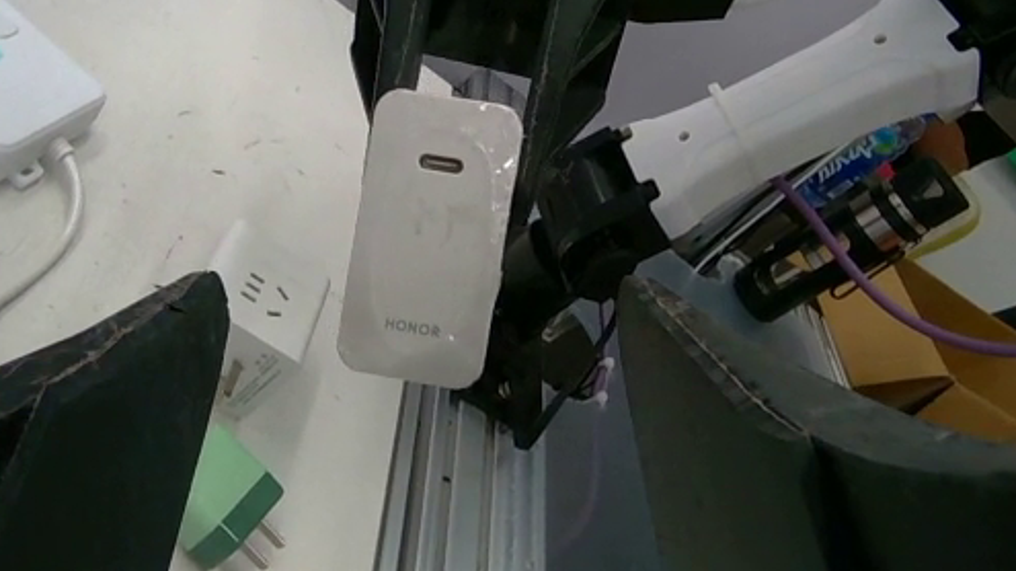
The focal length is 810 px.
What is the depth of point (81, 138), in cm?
43.7
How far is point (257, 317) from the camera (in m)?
0.364
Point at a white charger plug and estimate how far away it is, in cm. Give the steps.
Location: (432, 235)
Endpoints: (407, 379), (452, 97)
Apparent size = √((452 − 407)² + (379 − 97)²) = 286 px
Physical size ≈ 5.5 cm
Distance from the camera = focal length × physical size / apparent size = 810 × 5.5 / 286 = 15.6 cm
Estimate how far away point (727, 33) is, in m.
0.769
